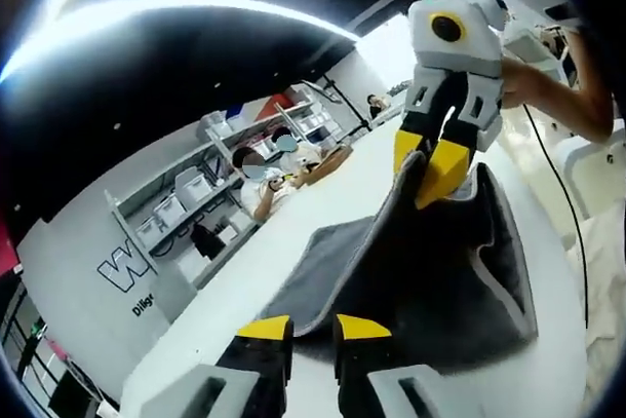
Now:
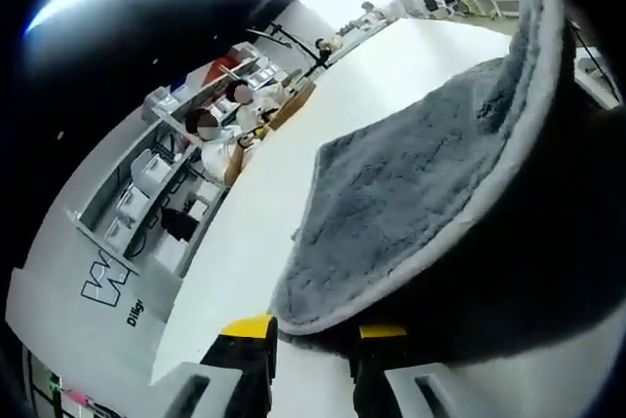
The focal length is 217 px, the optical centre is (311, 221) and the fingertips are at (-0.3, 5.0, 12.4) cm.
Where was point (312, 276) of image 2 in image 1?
[288, 304]
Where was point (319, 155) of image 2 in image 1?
[313, 235]
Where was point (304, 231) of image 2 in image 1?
[287, 281]
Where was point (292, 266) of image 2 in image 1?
[275, 298]
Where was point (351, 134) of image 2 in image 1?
[337, 225]
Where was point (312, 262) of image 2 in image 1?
[289, 297]
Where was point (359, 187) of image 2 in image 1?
[325, 261]
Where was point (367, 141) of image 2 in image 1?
[342, 234]
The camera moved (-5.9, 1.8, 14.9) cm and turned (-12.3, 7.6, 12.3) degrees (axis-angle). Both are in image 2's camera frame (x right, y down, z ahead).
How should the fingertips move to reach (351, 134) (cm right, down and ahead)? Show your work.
In image 1: (337, 225)
Lens distortion: small
Without the rotation = (337, 225) rotated by (12.3, -7.6, -12.3) degrees = (304, 176)
Disparity in x = 304 − 351 = -47 px
Pixels from centre = 304 − 311 = -7 px
Depth = (focal length × move right − pixels from centre × move ahead) / disparity = (217 × (-5.9) − (-7) × 14.9) / (-47) = (-1280.3 − (-104.3)) / (-47) = -1176 / (-47) = 25.0 cm
Right of the camera ≈ 5.0 cm
Down from the camera ≈ -10.8 cm
From the fingertips = (right, down, depth) − fingertips = (5.0, -10.8, 25.0) − (-0.3, 5.0, 12.4) = (5.3, -15.8, 12.6) cm
Between the fingers? no
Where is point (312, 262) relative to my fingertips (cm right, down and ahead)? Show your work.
In image 1: (289, 297)
Lens distortion: small
Without the rotation = (289, 297) rotated by (12.3, -7.6, -12.3) degrees = (273, 255)
Disparity in x = 273 − 312 = -39 px
Pixels from centre = 273 − 311 = -38 px
Depth = (focal length × move right − pixels from centre × move ahead) / disparity = (217 × (-5.9) − (-38) × 14.9) / (-39) = (-1280.3 − (-566.2)) / (-39) = -714.1 / (-39) = 18.3 cm
Right of the camera = (x − centre x) × depth / focal length = (312 − 311) × 18.3 / 217 = 0.1 cm
Down from the camera = (y − centre y) × depth / focal length = (262 − 221) × 18.3 / 217 = 3.5 cm
From the fingertips = (right, down, depth) − fingertips = (0.1, 3.5, 18.3) − (-0.3, 5.0, 12.4) = (0.4, -1.5, 5.9) cm
Between the fingers? no
